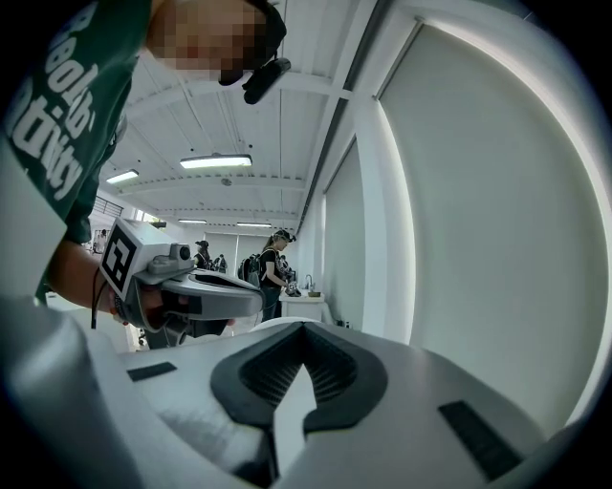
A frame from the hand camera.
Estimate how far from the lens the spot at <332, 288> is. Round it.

164 cm

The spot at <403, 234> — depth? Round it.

64 cm

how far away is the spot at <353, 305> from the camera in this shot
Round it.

115 cm

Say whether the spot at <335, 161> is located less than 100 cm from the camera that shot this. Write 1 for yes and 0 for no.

0

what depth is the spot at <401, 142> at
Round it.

65 cm

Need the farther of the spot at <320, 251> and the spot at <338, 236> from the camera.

the spot at <320, 251>

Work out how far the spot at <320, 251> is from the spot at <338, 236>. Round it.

55 cm

